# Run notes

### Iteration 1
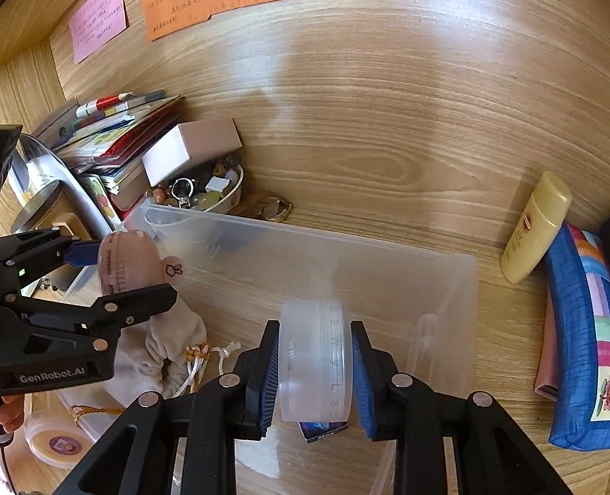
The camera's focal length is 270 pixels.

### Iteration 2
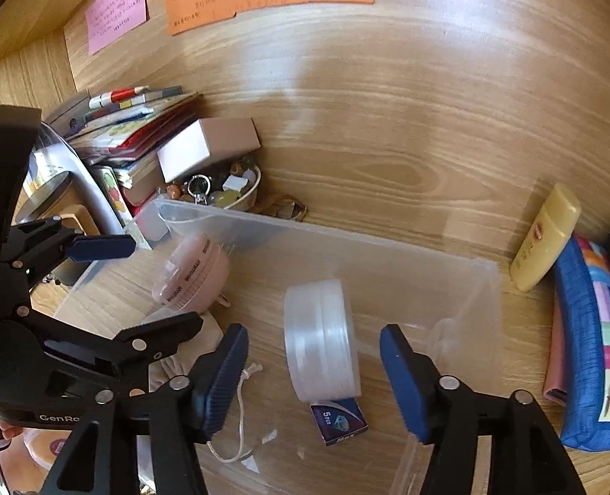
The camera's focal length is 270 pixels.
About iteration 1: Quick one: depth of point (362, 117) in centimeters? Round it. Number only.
20
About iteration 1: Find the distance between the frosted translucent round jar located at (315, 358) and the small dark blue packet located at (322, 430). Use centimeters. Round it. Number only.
7
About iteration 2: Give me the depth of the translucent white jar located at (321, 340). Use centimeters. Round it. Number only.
12
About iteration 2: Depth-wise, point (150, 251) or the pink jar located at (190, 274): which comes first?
pink jar located at (190, 274)
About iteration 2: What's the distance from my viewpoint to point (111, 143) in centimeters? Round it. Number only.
18
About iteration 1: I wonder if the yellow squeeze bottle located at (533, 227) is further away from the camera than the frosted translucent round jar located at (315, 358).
yep
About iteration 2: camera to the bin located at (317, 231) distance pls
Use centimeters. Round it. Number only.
16
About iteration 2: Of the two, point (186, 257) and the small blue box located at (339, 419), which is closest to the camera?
small blue box located at (339, 419)
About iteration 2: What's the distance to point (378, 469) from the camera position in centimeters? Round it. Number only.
12
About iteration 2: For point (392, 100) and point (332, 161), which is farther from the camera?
point (332, 161)
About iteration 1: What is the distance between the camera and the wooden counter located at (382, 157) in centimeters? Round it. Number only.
22
